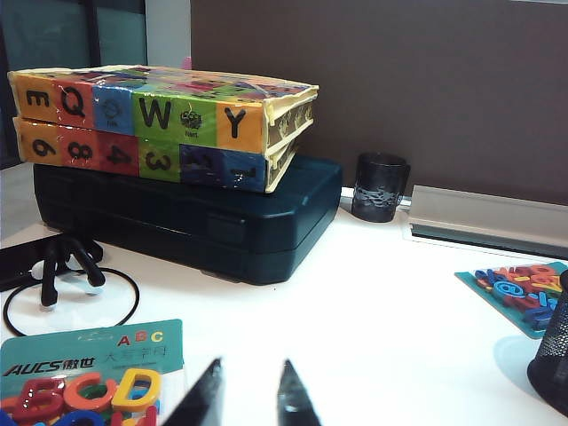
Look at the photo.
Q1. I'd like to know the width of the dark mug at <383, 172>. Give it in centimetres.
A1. 8.1 centimetres

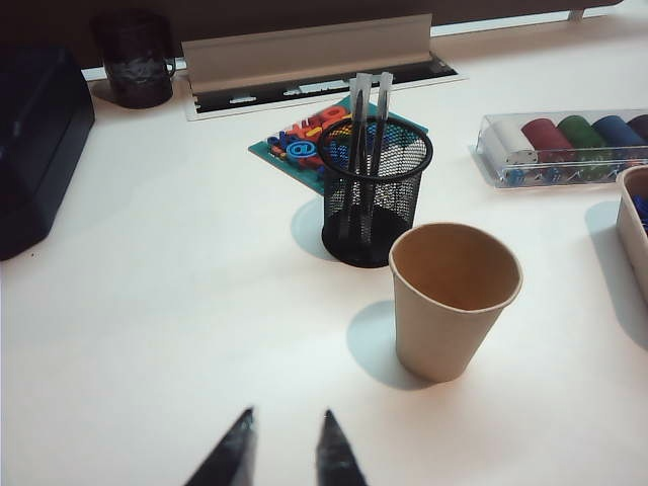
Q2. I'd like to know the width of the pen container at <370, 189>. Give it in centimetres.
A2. 7.4 centimetres

